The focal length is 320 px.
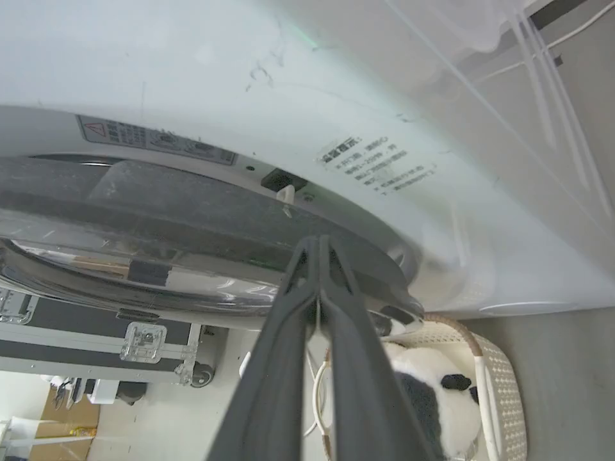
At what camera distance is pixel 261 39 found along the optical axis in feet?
0.264

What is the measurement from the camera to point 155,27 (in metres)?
0.080

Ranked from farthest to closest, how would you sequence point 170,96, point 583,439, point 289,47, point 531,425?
point 531,425 → point 583,439 → point 170,96 → point 289,47

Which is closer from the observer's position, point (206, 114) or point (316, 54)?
point (316, 54)

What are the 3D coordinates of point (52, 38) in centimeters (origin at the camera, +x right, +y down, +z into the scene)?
(-7.3, -5.5, 8.6)

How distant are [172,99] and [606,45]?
71.2 centimetres

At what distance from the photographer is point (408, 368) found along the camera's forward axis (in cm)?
47.9

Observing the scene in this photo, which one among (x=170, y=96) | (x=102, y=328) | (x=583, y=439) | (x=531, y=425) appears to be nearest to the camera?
(x=170, y=96)

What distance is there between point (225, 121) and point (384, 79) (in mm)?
55

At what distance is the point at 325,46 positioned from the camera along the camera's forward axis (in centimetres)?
8.0

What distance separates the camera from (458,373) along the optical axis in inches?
17.37

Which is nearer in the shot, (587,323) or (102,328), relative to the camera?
(587,323)

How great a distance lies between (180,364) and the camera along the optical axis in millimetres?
1026

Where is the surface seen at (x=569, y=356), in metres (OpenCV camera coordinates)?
(0.364, 0.176, 0.421)

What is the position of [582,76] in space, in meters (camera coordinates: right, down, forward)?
(0.465, -0.261, 0.506)

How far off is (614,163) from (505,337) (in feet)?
1.003

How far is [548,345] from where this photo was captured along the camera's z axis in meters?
0.444

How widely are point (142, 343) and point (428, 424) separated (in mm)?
870

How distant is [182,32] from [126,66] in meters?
0.026

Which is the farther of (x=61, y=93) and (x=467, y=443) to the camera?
(x=467, y=443)

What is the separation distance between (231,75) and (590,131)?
61.7cm

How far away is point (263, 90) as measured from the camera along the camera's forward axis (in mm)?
96

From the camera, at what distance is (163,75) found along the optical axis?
95 millimetres
